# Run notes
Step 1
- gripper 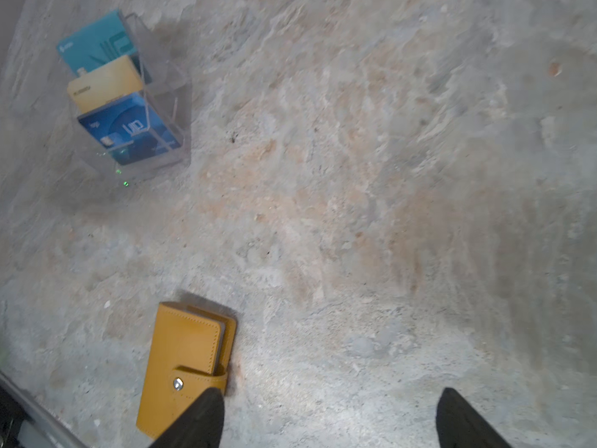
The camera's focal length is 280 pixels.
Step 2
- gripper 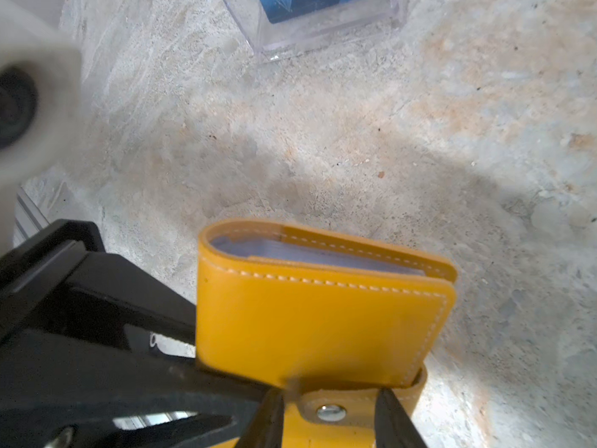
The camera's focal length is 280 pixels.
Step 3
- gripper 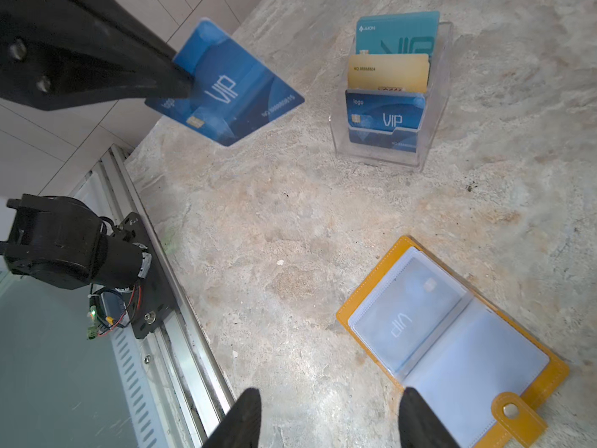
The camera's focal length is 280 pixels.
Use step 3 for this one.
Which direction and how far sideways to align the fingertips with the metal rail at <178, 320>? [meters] 0.191 to the left
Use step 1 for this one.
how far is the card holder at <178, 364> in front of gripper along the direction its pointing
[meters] 0.113
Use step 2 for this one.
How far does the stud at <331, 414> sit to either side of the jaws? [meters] 0.004 to the right
